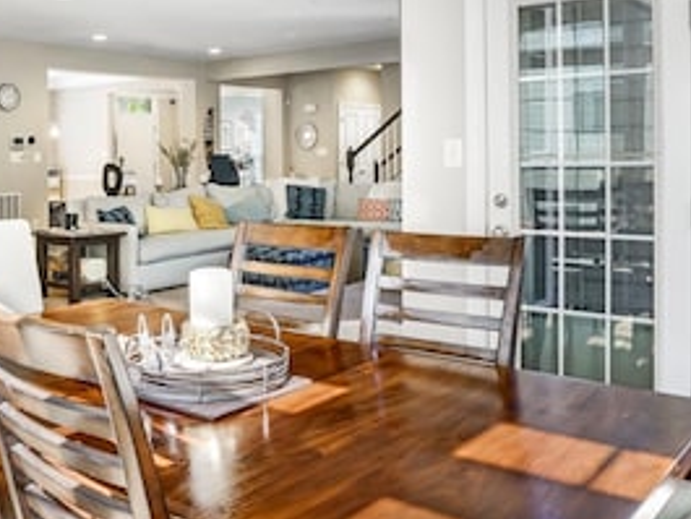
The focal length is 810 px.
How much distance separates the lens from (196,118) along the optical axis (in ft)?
38.6

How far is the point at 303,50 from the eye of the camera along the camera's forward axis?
1066 centimetres

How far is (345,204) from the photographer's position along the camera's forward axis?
30.5 feet

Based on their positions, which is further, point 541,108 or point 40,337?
point 541,108

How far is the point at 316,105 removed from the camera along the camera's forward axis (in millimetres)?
12953

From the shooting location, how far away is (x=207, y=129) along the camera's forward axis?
1196 cm

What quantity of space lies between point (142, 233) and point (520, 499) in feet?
22.2

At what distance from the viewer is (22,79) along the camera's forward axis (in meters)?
9.28

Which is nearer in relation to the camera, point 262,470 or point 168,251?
point 262,470

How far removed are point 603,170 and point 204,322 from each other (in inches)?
82.1

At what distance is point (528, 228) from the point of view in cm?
351

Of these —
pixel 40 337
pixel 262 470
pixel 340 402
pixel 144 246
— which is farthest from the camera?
pixel 144 246

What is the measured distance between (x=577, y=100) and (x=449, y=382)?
1887 millimetres

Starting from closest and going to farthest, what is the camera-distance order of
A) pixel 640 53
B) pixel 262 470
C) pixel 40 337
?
pixel 40 337
pixel 262 470
pixel 640 53

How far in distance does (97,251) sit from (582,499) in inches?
243

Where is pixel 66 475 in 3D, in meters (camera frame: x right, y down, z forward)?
(-0.40, 0.30, 1.15)

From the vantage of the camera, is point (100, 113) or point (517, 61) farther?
point (100, 113)

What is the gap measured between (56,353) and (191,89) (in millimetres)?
11086

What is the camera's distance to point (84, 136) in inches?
506

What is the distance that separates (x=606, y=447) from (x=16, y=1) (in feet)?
22.5

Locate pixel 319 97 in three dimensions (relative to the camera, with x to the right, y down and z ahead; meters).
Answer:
(-0.45, -2.64, 12.94)

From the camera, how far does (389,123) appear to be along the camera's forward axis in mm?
11260

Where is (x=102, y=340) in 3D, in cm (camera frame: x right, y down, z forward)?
(-30, 10, 98)
